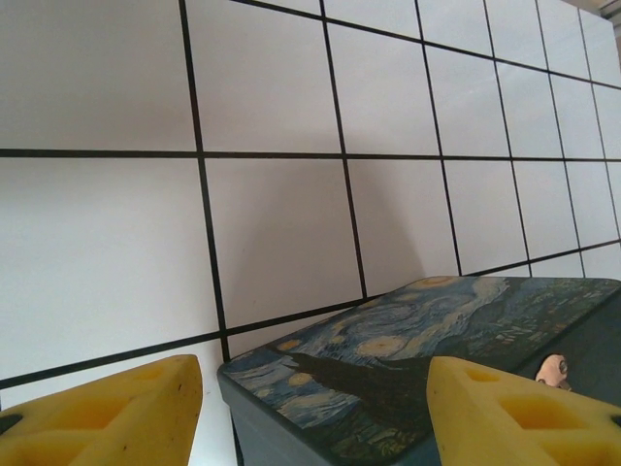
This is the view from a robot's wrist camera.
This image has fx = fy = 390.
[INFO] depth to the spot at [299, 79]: 25 cm.
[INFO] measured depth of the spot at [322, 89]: 26 cm.
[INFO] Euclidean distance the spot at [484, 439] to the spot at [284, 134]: 21 cm.
